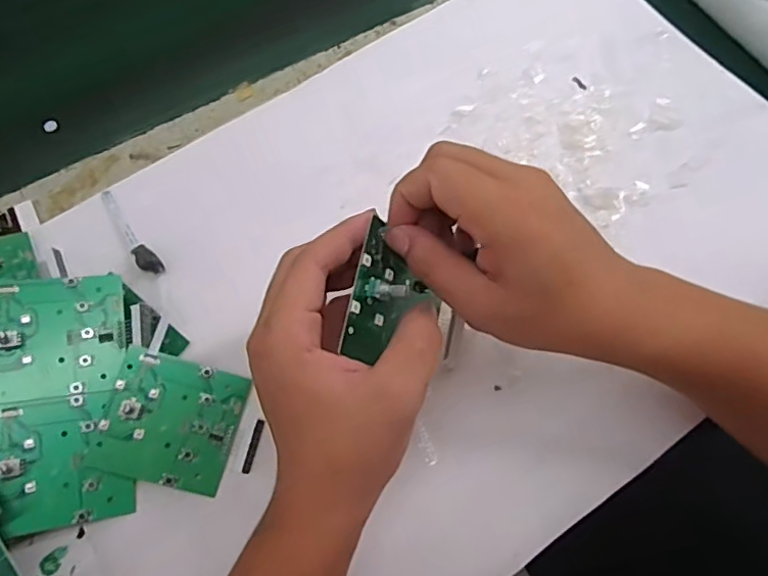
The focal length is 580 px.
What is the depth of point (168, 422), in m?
0.355
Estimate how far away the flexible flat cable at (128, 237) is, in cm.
40.9
